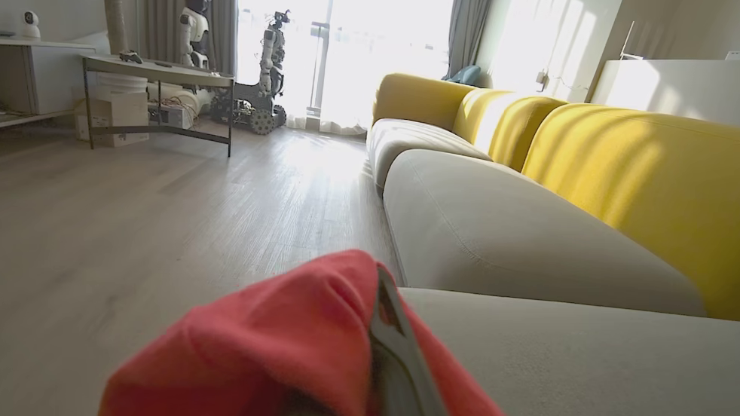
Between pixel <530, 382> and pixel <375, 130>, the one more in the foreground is pixel <530, 382>.
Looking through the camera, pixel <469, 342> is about 0.410 m away.
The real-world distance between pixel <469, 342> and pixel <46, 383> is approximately 0.772 m.
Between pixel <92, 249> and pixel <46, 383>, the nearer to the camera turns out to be pixel <46, 383>.
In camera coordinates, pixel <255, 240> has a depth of 1.356 m.
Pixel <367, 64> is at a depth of 3.790 m.
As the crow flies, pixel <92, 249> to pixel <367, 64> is 3.205 m.
